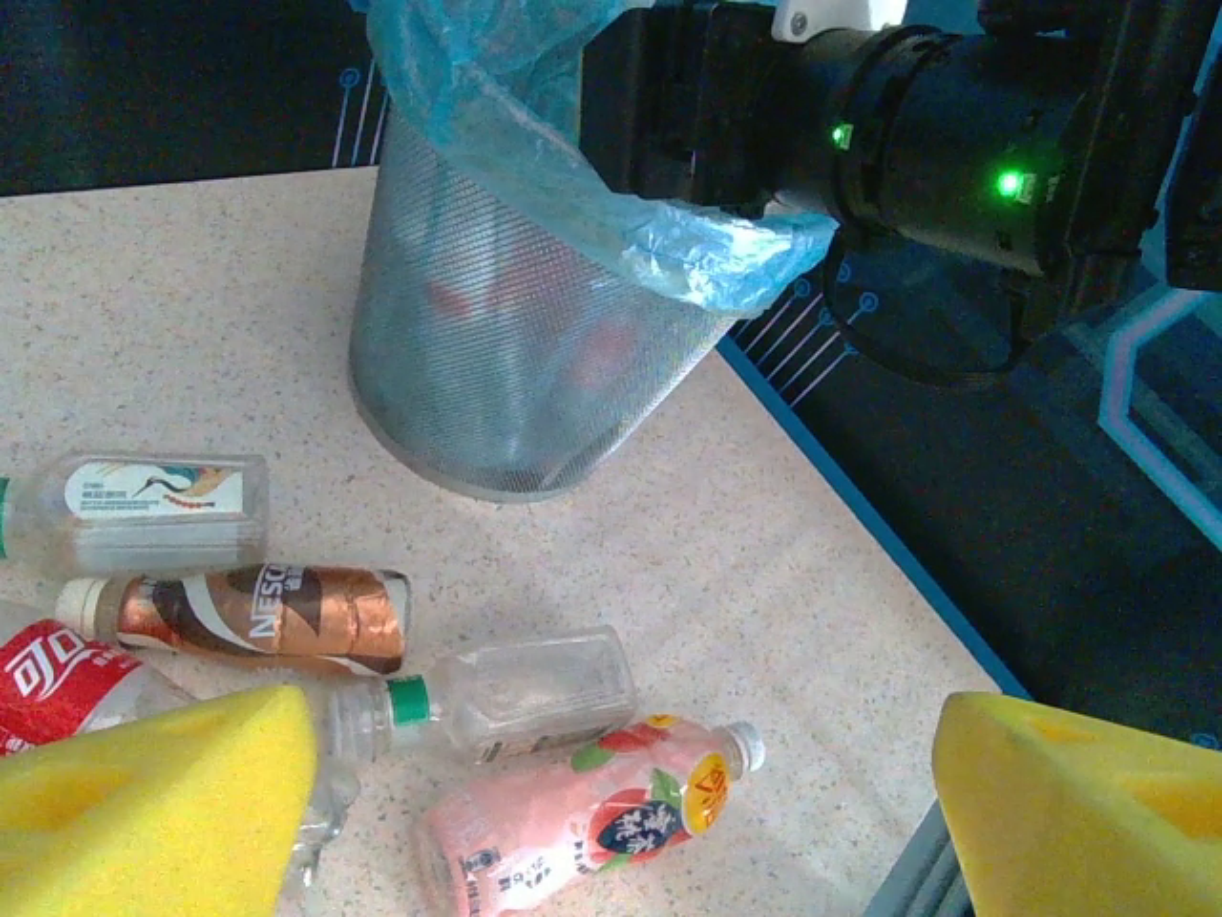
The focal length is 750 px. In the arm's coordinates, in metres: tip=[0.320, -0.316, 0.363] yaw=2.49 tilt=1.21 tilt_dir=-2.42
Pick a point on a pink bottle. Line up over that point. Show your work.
Pink bottle: pixel (575, 828)
Going straight down, the gripper lands: below the picture
Gap right in the picture ≈ 0.120 m
Gap up in the picture ≈ 0.059 m
Picture right, in the arm's axes = (cos(yaw), sin(yaw)) = (cos(2.49), sin(2.49)) = (-0.795, 0.606)
Picture up, in the arm's axes = (-sin(yaw), cos(yaw)) = (-0.606, -0.795)
Move = gap right · picture right + gap up · picture up = 0.120 · (-0.795, 0.606) + 0.059 · (-0.606, -0.795) = (-0.131, 0.026) m
Target = tip + move = (0.320, -0.316) + (-0.131, 0.026) = (0.189, -0.290) m
Distance to move = √((-0.131)² + 0.026²) = 0.134 m
Lined up before moving (within 0.02 m)? 0.134 ≥ 0.02, so no
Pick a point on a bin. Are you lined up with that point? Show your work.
Bin: pixel (518, 365)
Going straight down, the gripper lands: below the picture
Gap right in the picture ≈ 0.033 m
Gap up in the picture ≈ 0.264 m
Picture right, in the arm's axes = (cos(yaw), sin(yaw)) = (cos(2.49), sin(2.49)) = (-0.795, 0.606)
Picture up, in the arm's axes = (-sin(yaw), cos(yaw)) = (-0.606, -0.795)
Move = gap right · picture right + gap up · picture up = 0.033 · (-0.795, 0.606) + 0.264 · (-0.606, -0.795) = (-0.186, -0.190) m
Target = tip + move = (0.320, -0.316) + (-0.186, -0.190) = (0.134, -0.506) m
Distance to move = √((-0.186)² + (-0.190)²) = 0.266 m
Lined up (within 0.02 m)? 0.266 ≥ 0.02, so no
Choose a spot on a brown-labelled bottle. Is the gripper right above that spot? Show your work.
Brown-labelled bottle: pixel (251, 616)
Going straight down, the gripper lands: below the picture
Gap right in the picture ≈ -0.057 m
Gap up in the picture ≈ 0.135 m
Picture right, in the arm's axes = (cos(yaw), sin(yaw)) = (cos(2.49), sin(2.49)) = (-0.795, 0.606)
Picture up, in the arm's axes = (-sin(yaw), cos(yaw)) = (-0.606, -0.795)
Move = gap right · picture right + gap up · picture up = -0.057 · (-0.795, 0.606) + 0.135 · (-0.606, -0.795) = (-0.036, -0.142) m
Target = tip + move = (0.320, -0.316) + (-0.036, -0.142) = (0.284, -0.458) m
Distance to move = √((-0.036)² + (-0.142)²) = 0.146 m
Lined up (within 0.02 m)? 0.146 ≥ 0.02, so no
